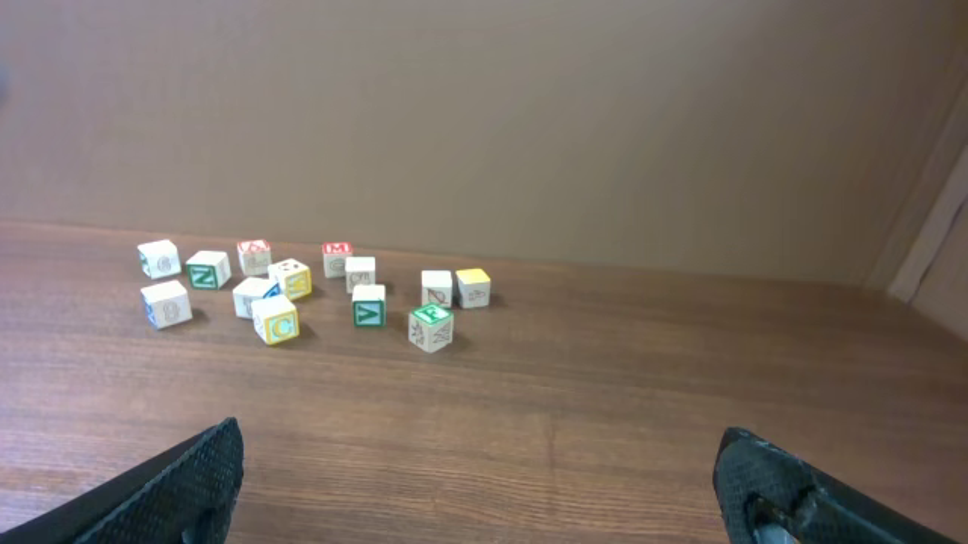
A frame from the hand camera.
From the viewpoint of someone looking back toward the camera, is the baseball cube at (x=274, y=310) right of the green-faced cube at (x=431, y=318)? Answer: Yes
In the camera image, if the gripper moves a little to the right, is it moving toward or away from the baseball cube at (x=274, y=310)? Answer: Away from
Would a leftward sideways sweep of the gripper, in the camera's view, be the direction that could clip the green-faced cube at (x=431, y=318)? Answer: Yes
